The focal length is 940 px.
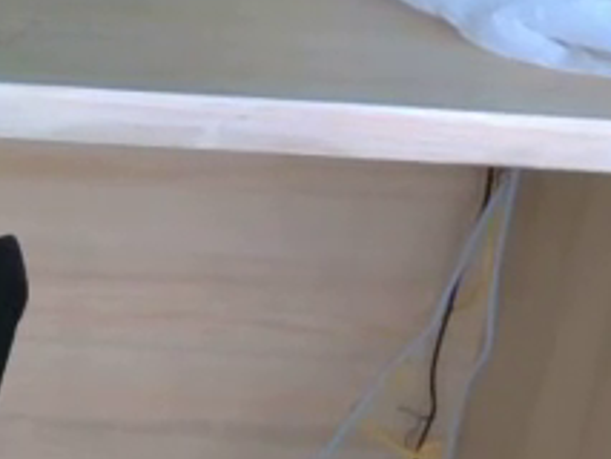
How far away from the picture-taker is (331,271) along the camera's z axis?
922 millimetres

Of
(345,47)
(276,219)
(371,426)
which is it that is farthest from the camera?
(371,426)

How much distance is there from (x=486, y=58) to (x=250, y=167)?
0.538 meters

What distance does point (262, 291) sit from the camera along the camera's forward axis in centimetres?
93.4

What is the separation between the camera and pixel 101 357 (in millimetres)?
976

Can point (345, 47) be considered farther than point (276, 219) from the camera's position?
No

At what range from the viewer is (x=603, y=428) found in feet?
2.060

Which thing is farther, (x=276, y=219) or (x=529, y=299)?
(x=276, y=219)

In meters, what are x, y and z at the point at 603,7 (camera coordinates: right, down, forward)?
(0.102, -0.075, 0.320)

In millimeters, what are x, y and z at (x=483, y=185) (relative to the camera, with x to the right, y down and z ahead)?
(165, -39, 864)

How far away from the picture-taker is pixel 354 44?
341mm

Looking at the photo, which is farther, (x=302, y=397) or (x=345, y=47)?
(x=302, y=397)

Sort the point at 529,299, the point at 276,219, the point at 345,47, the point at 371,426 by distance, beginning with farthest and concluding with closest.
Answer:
the point at 371,426 > the point at 276,219 > the point at 529,299 > the point at 345,47

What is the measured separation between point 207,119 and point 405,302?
666 mm

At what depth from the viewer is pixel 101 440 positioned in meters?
1.040

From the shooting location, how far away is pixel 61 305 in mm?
938

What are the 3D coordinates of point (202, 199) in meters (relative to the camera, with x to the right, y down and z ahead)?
(-0.097, -0.026, 0.877)

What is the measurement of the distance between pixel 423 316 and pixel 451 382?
0.079 metres

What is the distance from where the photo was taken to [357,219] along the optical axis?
89.0 cm

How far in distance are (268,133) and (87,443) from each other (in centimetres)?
82.7

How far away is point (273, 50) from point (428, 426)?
73.5 centimetres

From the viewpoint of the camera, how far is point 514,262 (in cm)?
83.7

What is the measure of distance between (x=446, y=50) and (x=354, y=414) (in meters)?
0.719
